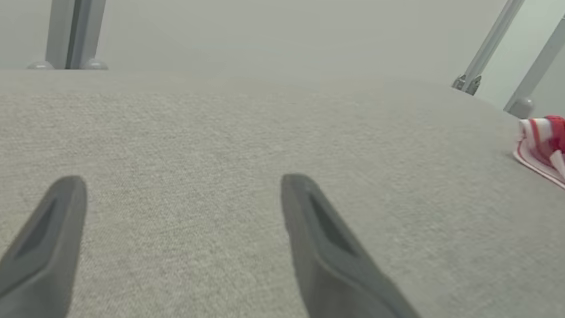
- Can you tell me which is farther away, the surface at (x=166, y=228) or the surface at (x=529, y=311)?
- the surface at (x=529, y=311)
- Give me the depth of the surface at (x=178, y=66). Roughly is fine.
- 27 inches
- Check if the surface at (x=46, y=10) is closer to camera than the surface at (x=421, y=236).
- no
